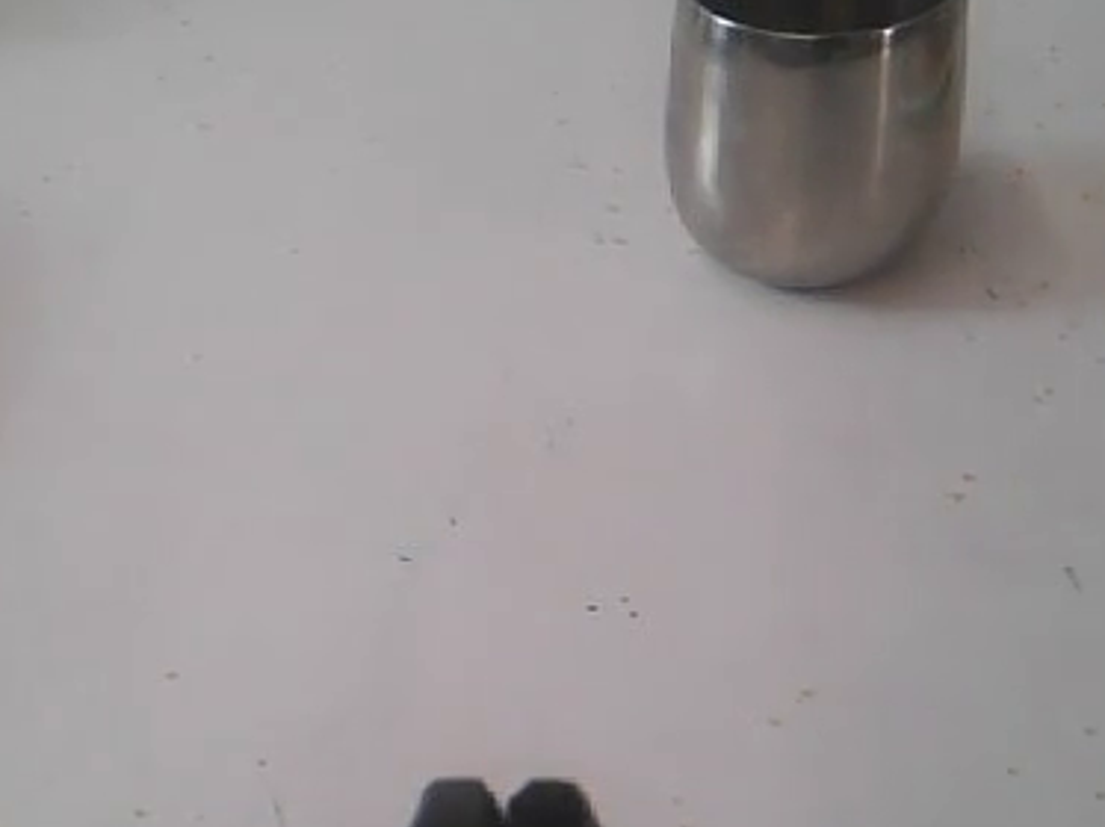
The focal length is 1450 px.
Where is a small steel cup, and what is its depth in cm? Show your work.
Location: (813, 152)
Endpoints: (672, 88), (960, 110)
Span in the image = √((960 - 672)² + (110 - 88)²) = 289 px
Real span ≈ 6.8 cm
Distance = focal length × real span / span in the image = 1450 × 6.8 / 289 = 34.1 cm
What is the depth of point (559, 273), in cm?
39.6
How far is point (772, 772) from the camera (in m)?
0.268
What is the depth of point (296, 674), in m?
0.296
